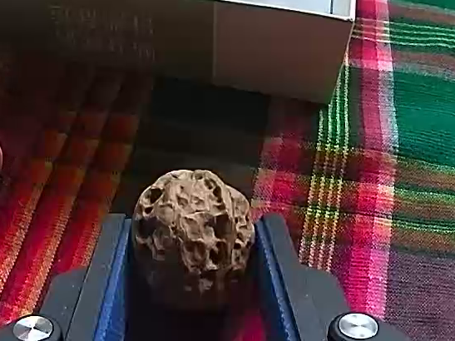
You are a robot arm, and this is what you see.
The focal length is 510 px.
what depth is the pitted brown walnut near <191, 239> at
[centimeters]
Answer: approx. 10.3 cm
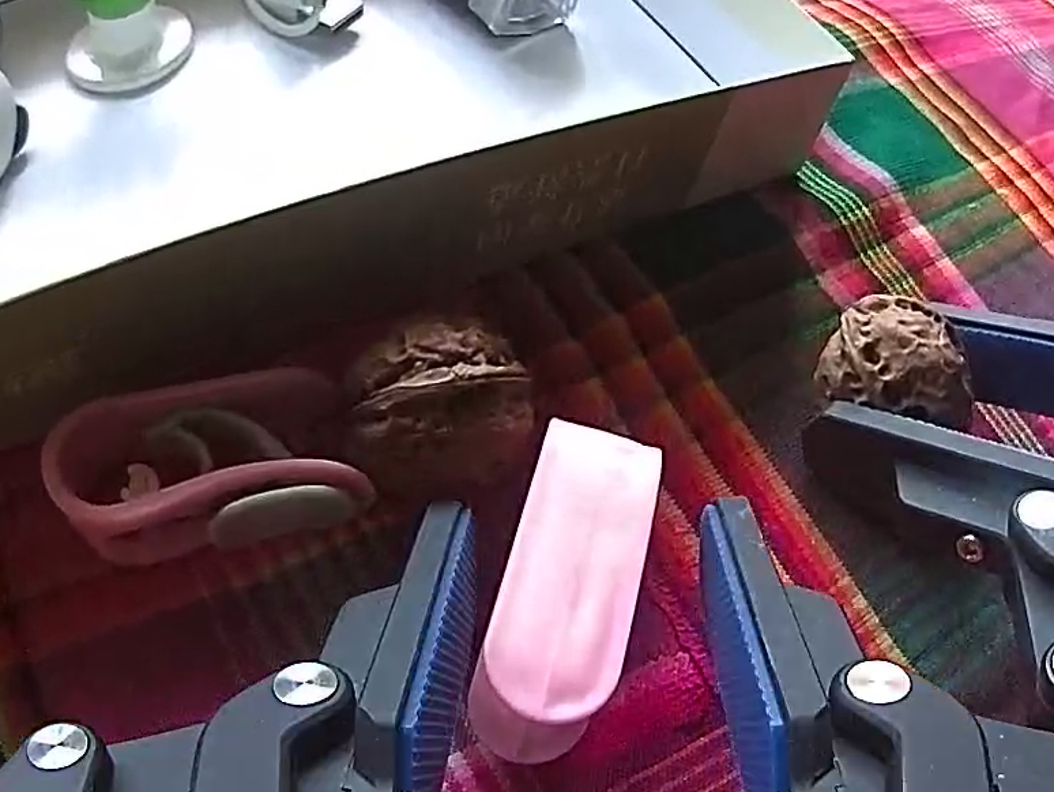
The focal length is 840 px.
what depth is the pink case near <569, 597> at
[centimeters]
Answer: approx. 10.3 cm
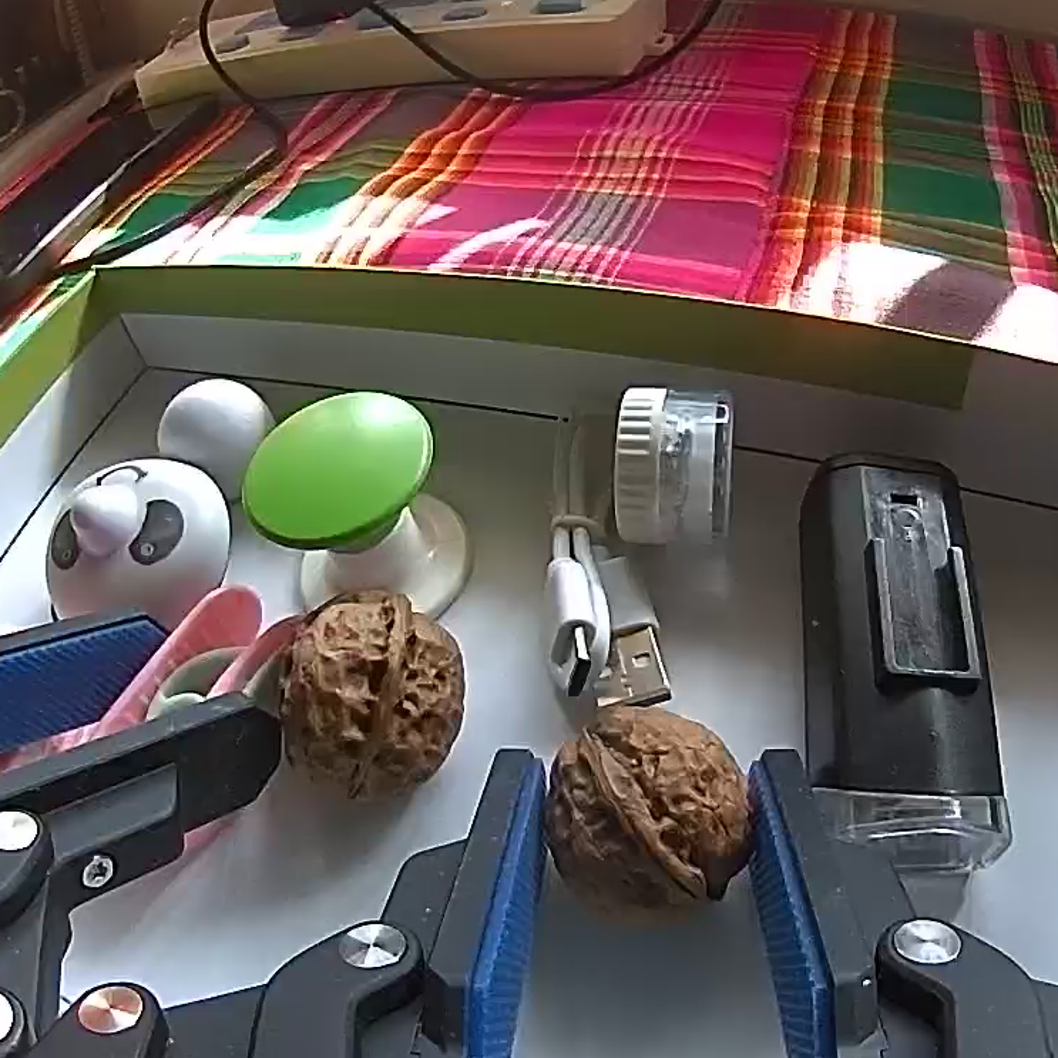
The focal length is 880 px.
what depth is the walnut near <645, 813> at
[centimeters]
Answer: approx. 10.5 cm
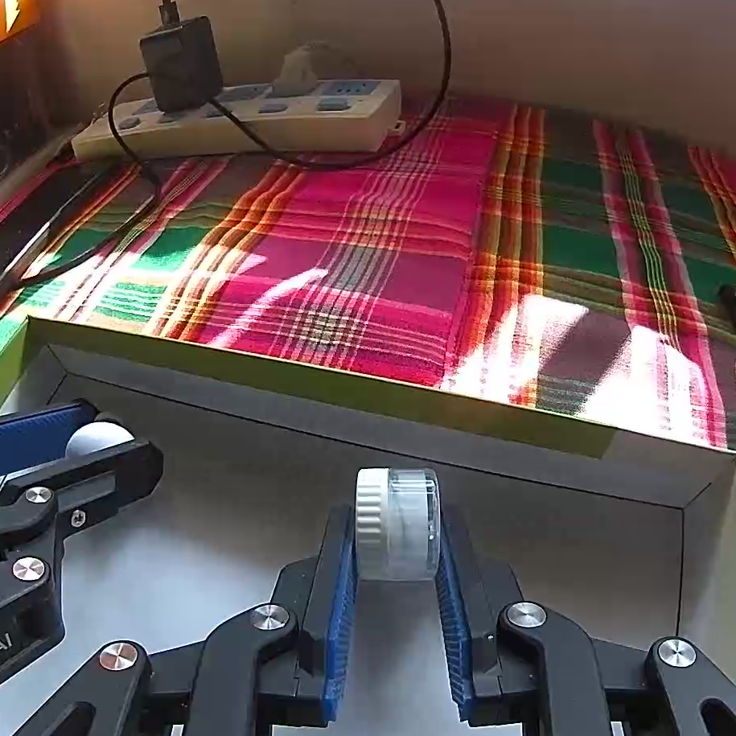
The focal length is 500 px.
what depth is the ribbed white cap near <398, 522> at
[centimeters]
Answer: approx. 10.2 cm
